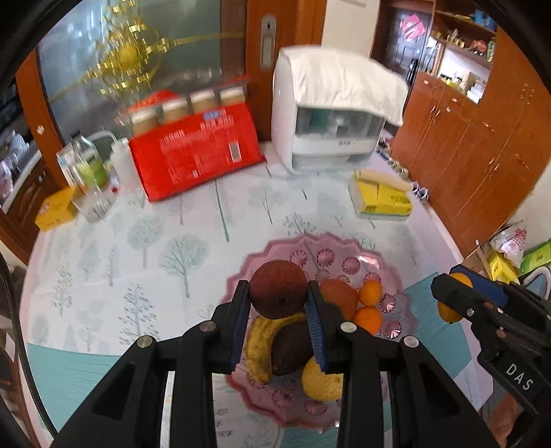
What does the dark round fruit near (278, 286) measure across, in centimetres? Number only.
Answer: 3.1
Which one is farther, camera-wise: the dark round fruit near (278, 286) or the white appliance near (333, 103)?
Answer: white appliance
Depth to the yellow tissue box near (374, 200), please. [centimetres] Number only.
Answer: 40.0
